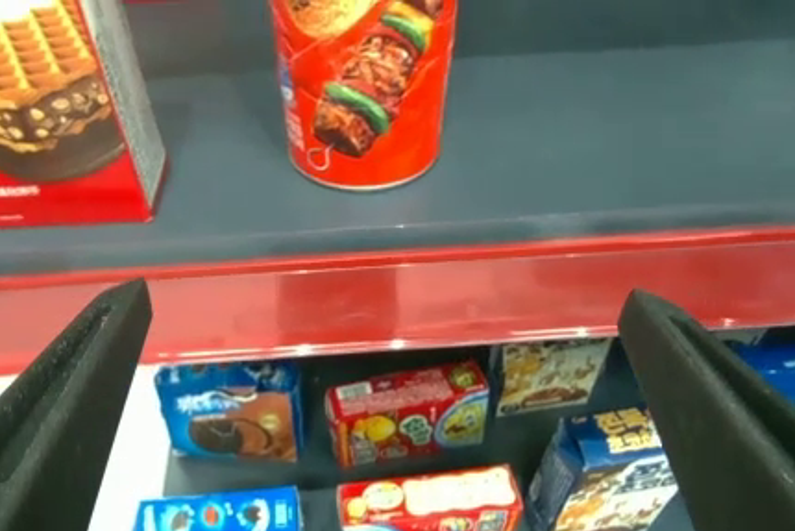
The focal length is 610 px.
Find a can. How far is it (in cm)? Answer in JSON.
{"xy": [363, 49], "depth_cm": 20.0}
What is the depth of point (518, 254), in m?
0.224
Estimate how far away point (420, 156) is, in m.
0.237
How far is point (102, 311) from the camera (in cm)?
11.1
